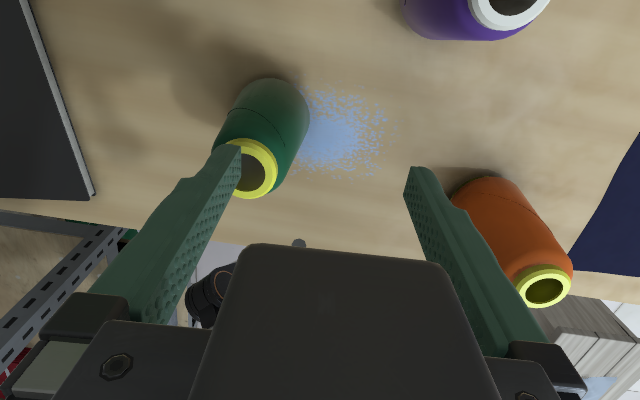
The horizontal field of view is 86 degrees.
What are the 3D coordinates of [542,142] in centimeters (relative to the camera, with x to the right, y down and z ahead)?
(19.5, -5.0, 30.1)

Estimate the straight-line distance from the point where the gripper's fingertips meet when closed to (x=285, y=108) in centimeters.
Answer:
8.3

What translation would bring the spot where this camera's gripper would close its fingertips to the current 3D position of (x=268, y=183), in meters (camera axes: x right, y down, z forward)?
(-0.031, 0.005, 0.027)

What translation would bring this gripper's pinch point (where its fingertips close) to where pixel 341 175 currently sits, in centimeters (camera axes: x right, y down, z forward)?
(1.8, -0.9, 15.5)

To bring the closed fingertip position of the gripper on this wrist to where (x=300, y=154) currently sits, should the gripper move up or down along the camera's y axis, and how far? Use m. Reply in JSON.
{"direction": "up", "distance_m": 0.027}

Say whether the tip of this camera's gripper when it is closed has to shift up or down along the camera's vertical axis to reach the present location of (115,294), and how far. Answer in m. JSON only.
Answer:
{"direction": "down", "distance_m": 0.036}

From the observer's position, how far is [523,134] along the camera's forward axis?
11.71 inches

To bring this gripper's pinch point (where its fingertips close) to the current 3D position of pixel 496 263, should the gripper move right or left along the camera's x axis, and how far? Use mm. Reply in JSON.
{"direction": "right", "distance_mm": 52}

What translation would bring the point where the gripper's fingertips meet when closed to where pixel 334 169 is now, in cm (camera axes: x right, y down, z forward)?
(1.1, -1.4, 15.1)

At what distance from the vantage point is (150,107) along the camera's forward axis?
11.62 inches

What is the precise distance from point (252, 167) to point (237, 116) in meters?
0.044

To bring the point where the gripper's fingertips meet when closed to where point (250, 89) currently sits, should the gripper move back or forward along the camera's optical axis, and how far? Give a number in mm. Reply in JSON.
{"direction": "forward", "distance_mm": 82}

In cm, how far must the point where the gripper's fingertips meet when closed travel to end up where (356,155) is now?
15.0

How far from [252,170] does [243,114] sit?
4.3 centimetres

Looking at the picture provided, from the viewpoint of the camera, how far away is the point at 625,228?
0.342 m

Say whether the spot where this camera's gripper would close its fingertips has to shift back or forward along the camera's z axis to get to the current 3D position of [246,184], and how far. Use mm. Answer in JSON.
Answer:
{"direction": "forward", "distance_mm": 47}

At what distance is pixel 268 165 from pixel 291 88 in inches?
3.92

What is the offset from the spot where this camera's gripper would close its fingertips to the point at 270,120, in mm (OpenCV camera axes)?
(-32, -34, 38)

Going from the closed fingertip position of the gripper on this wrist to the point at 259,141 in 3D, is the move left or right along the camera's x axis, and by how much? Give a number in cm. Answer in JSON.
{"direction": "left", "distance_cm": 3.6}

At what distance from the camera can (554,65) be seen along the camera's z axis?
10.58 inches
